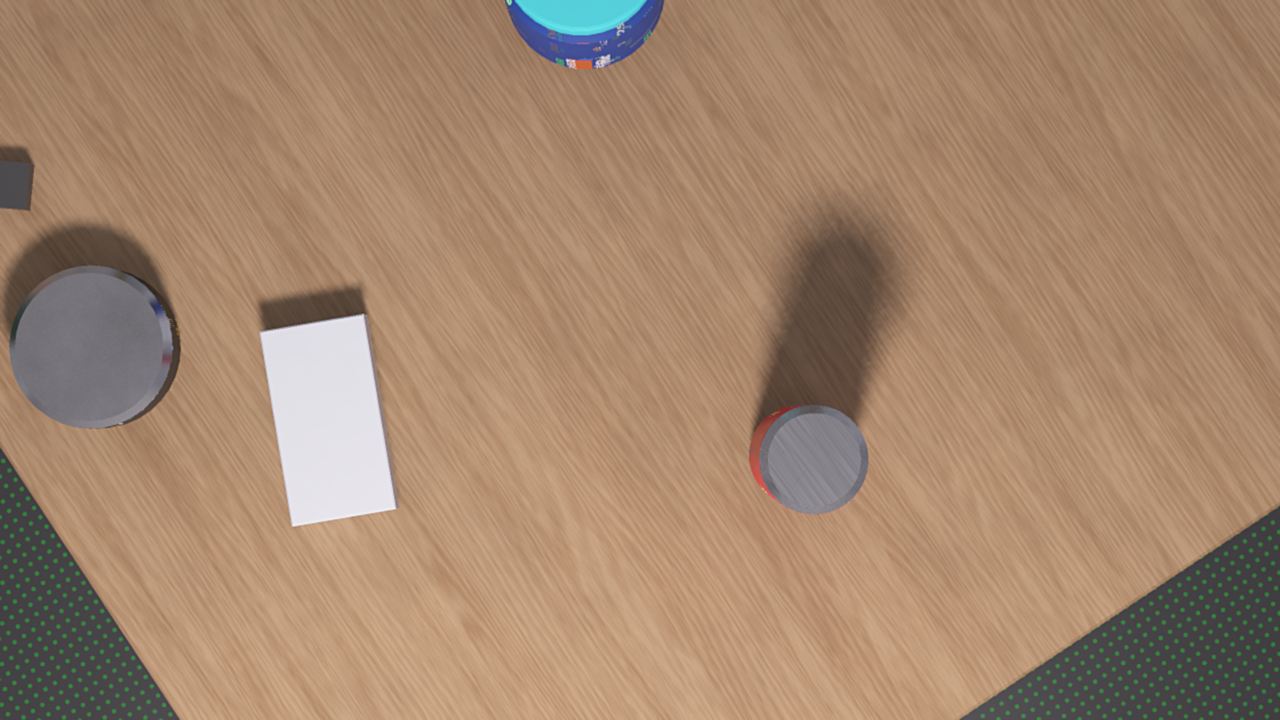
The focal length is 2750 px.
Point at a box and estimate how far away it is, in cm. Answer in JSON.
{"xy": [329, 419], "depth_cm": 143.6}
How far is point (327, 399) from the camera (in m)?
1.436
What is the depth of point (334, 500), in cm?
143.5
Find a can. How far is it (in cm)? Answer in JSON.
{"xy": [809, 458], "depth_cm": 132.5}
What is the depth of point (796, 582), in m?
1.457
